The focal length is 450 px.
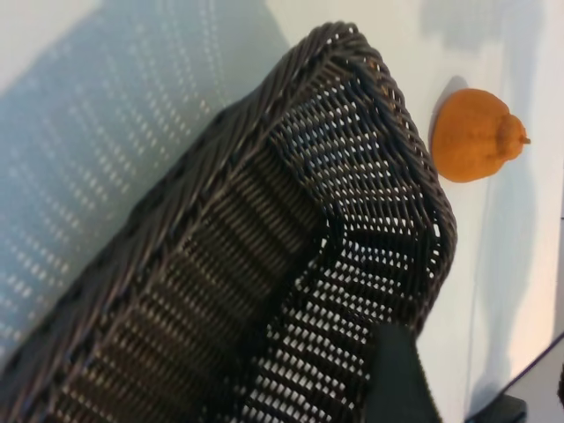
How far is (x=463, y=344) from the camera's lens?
59.9 cm

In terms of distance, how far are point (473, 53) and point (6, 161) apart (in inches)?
17.85

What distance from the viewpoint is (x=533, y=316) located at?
79.1 centimetres

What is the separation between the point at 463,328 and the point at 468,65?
12.94 inches

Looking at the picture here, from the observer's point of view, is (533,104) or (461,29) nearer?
(461,29)

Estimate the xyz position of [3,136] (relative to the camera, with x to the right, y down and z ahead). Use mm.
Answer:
(-129, -29, 210)

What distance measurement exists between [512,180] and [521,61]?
0.156 meters

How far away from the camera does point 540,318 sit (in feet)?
2.696

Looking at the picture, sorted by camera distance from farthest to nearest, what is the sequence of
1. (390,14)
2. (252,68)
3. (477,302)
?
1. (477,302)
2. (390,14)
3. (252,68)

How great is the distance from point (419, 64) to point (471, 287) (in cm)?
31.0

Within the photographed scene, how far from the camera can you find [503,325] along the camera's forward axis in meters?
0.696

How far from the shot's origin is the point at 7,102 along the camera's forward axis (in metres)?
0.208

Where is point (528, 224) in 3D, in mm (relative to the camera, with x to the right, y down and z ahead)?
(365, 37, 698)

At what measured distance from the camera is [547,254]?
0.789m

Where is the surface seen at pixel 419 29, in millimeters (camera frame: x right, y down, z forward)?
(118, -154, 413)

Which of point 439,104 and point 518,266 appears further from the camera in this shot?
point 518,266

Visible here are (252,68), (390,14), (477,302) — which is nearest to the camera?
(252,68)

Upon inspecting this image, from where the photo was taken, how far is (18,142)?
21.4 centimetres

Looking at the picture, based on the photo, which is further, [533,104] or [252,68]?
[533,104]

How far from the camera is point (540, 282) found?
78.8cm

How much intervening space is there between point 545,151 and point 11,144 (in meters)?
0.709

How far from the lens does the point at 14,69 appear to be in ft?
0.681

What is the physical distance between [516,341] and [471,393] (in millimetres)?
154
